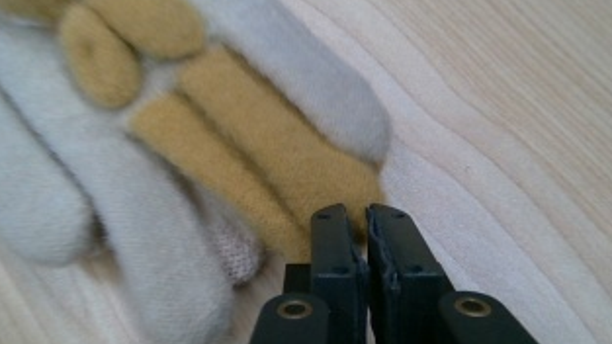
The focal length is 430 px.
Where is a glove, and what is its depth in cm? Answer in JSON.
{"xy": [53, 174], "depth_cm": 10.4}
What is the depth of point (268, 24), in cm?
11.8
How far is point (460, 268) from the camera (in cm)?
12.7
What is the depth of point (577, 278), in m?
0.128
